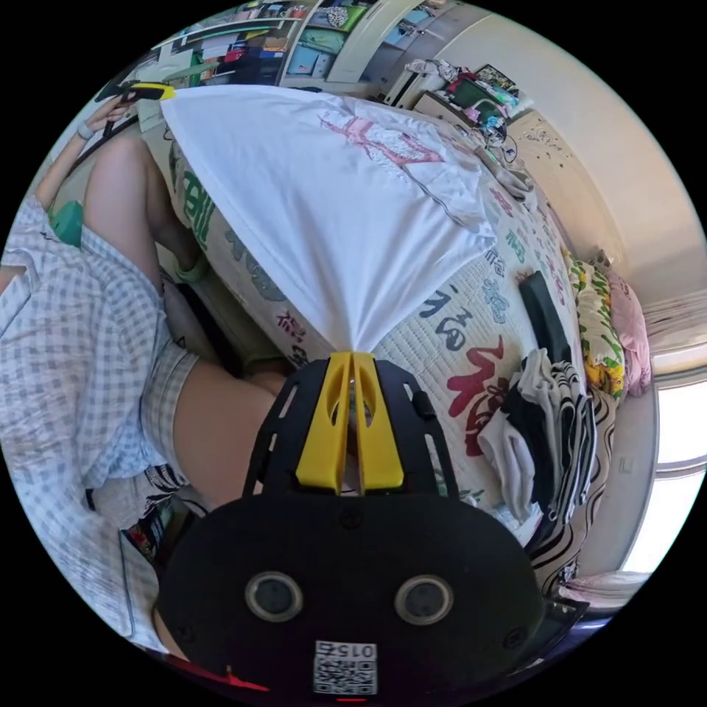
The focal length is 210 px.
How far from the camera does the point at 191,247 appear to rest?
399mm

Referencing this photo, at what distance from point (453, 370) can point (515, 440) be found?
4.99 inches

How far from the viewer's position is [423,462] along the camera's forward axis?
6.3 cm

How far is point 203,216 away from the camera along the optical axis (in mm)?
224

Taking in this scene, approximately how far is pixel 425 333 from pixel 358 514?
0.717 ft

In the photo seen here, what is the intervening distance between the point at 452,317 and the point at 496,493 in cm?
33.1

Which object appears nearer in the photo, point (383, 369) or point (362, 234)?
point (383, 369)

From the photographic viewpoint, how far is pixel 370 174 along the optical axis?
0.749 feet

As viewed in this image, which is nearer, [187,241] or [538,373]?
[538,373]

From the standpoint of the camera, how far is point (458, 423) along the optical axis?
252 millimetres

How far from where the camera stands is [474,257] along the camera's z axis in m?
0.30

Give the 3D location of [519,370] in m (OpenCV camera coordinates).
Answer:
(0.305, 0.018, 0.312)

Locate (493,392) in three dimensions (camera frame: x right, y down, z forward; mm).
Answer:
(215, 51, 278)

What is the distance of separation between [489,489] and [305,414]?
0.39 m

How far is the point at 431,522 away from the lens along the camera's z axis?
42 mm

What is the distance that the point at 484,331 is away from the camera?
278 millimetres

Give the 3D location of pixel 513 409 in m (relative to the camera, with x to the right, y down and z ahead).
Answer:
(0.211, 0.066, 0.223)

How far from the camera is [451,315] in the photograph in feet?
0.83

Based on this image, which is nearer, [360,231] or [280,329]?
[360,231]

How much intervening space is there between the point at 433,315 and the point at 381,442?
0.21 metres

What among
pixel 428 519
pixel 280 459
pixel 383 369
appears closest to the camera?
pixel 428 519

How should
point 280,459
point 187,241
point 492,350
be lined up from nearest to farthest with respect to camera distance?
point 280,459 < point 492,350 < point 187,241

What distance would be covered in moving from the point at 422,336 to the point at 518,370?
0.24m
